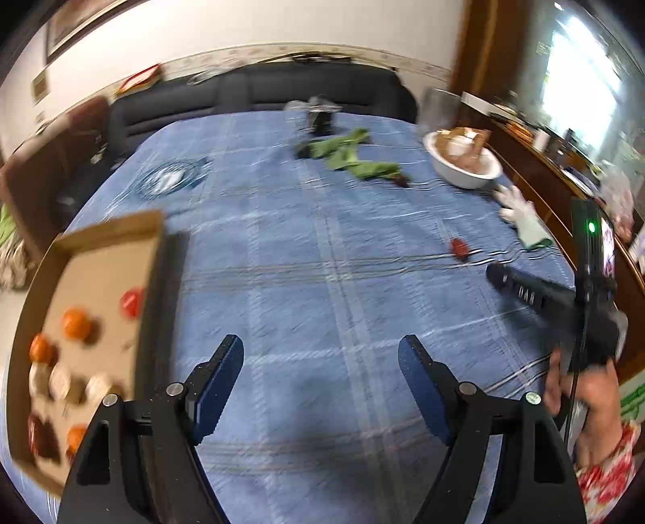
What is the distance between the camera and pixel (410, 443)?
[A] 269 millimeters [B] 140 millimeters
[B] 140 millimeters
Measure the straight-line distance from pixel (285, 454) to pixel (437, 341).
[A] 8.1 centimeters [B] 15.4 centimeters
[B] 15.4 centimeters
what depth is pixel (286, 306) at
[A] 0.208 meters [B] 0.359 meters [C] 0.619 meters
[A] 0.208 meters
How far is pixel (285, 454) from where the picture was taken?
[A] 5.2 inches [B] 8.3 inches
[A] 5.2 inches
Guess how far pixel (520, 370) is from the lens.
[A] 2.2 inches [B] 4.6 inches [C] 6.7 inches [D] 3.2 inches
[C] 6.7 inches
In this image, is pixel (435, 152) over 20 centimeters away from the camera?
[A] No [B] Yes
[B] Yes
